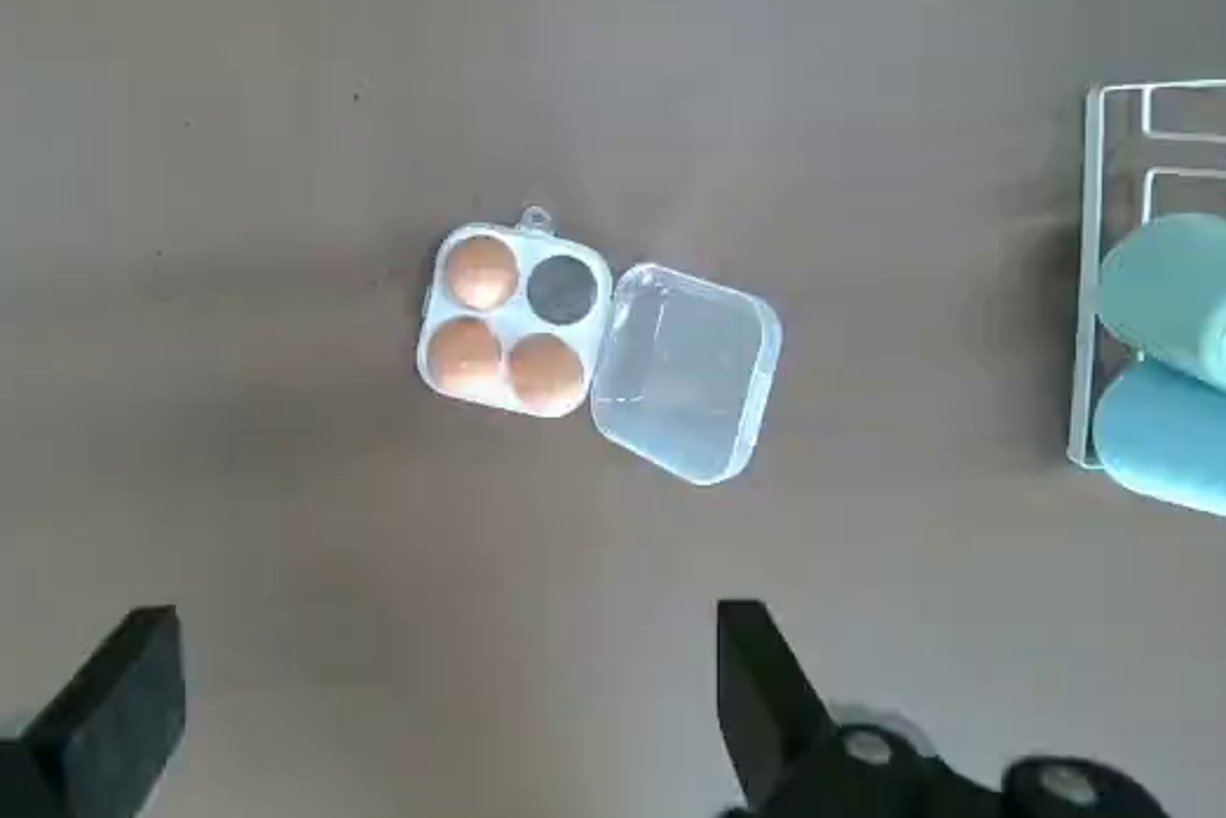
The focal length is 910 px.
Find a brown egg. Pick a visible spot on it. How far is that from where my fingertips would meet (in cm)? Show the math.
Where the fingertips would meet: at (457, 608), depth ≈ 15.6 cm
Brown egg: at (481, 273), depth ≈ 50.8 cm
Forward = object depth - fingertip depth = 50.8 - 15.6 = 35.2 cm
Right of the fingertips ≈ -0.6 cm
Down from the fingertips ≈ -6.4 cm
Straight-line distance = √(forward² + right² + down²) = √(35.2² + (-0.6)² + (-6.4)²) = 35.8 cm
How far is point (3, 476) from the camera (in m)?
0.580
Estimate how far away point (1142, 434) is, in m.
0.445
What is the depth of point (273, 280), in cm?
55.6
